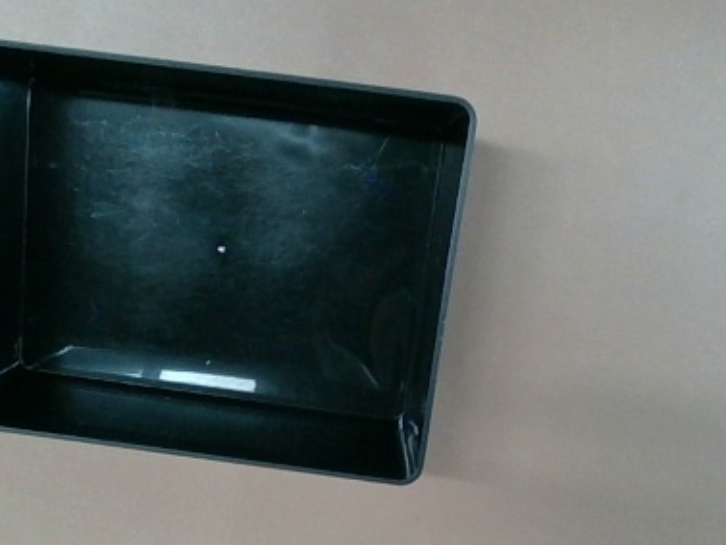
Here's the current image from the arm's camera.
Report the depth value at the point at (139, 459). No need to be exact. Approx. 58 cm.
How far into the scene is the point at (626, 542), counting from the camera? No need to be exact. Approx. 57 cm.
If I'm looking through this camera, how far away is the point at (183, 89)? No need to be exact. Approx. 53 cm.
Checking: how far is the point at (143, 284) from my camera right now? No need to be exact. Approx. 56 cm.
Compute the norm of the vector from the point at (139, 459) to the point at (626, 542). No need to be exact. Approx. 39 cm.
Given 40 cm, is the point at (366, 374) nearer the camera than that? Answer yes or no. No.
